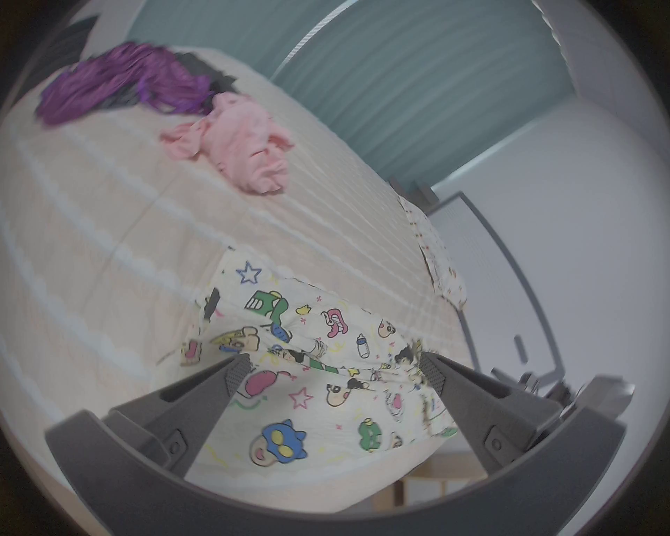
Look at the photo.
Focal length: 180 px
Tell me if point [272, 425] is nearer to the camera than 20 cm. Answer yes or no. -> yes
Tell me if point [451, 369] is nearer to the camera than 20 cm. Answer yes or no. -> yes
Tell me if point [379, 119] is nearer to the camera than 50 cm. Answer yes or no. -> no
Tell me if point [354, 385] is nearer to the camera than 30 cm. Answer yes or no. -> yes
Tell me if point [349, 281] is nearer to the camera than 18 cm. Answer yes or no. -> no
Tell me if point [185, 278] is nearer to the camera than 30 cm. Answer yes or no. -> yes
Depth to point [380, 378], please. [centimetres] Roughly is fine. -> 25
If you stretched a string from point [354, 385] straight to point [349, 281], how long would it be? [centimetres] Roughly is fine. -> 17
